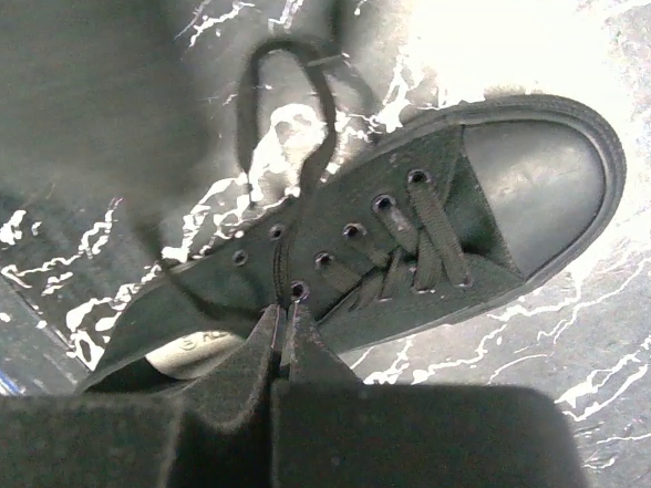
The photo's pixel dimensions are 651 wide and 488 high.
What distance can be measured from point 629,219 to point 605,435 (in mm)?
117

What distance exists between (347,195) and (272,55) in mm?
78

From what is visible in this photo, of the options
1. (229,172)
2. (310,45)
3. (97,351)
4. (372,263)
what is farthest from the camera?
(97,351)

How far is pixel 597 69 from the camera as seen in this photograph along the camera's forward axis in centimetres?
19.9

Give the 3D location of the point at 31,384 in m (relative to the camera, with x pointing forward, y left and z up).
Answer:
(0.318, 0.201, -0.096)

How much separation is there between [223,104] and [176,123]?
0.088ft

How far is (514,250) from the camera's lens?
0.184 metres

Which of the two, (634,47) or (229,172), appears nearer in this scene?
(634,47)

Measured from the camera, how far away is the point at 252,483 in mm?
55

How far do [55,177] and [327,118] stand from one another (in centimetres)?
15.6

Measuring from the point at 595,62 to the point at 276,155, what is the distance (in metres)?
0.142

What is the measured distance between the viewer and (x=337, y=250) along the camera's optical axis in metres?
0.195

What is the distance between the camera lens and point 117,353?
0.216 m

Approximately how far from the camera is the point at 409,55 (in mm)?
210

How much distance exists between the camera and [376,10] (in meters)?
0.207

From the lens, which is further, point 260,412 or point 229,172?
point 229,172

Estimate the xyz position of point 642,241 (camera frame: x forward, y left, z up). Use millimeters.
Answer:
(217, -142, 1)

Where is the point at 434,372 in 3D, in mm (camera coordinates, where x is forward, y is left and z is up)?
(257, -58, -69)

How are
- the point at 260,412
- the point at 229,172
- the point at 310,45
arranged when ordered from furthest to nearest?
the point at 229,172, the point at 310,45, the point at 260,412

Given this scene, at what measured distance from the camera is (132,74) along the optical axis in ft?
0.773

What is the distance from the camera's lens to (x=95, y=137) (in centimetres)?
25.0

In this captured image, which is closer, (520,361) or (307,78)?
(307,78)

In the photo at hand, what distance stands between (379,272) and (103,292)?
179mm
